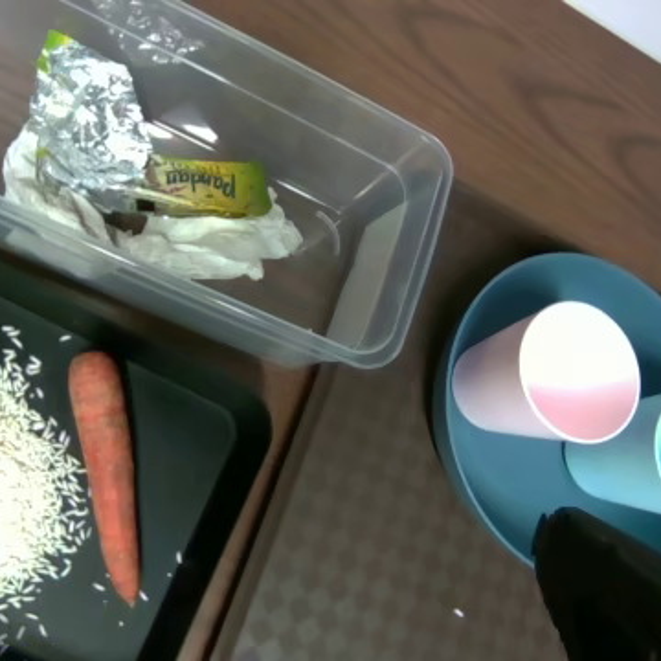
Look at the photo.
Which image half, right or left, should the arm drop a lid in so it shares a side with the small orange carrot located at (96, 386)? left
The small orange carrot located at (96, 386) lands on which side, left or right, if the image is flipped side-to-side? right
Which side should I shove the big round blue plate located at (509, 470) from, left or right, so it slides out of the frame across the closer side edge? left
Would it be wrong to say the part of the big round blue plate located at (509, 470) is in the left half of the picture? yes
